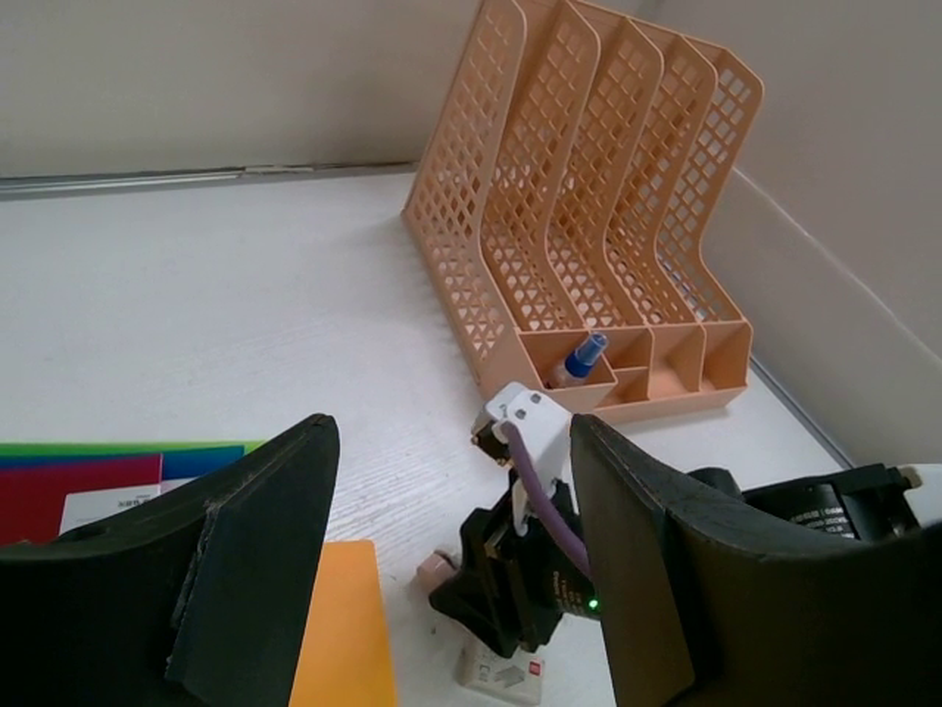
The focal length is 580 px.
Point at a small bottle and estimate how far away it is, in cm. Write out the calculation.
Pixel: (574, 368)
Endpoints: (557, 388), (606, 339)
Size in pixels = sqrt((606 - 557)^2 + (388 - 339)^2) = 69 px
Real size: about 6.0 cm
Depth = focal length * real size / size in pixels = 580 * 6.0 / 69 = 50.4 cm
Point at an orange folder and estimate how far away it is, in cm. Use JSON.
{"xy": [345, 663], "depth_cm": 34.6}
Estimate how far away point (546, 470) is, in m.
0.31
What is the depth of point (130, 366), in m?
0.45
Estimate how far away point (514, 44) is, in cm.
48.4
